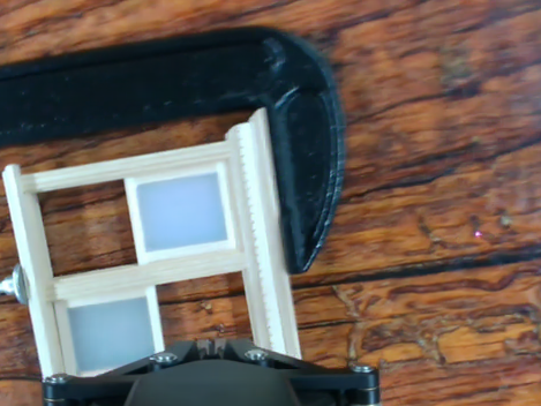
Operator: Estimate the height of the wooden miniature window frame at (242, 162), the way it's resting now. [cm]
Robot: 2.7 centimetres
